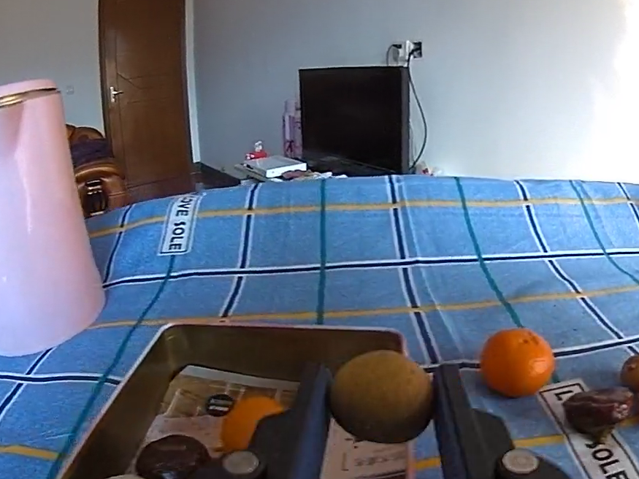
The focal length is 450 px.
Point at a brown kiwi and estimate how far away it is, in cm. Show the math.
Location: (381, 395)
Edges: (328, 397), (434, 397)
Size in the image = 434 − 328 = 106 px
Physical size ≈ 2.7 cm
Depth = focal length × physical size / size in the image = 450 × 2.7 / 106 = 11.5 cm
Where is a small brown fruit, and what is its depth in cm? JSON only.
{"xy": [638, 369], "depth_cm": 25.0}
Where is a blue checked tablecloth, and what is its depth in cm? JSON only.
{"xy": [393, 241], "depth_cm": 44.9}
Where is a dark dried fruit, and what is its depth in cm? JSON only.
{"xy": [601, 409], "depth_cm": 21.4}
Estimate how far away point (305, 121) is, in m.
2.15
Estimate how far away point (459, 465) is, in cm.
8.1
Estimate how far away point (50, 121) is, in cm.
27.1
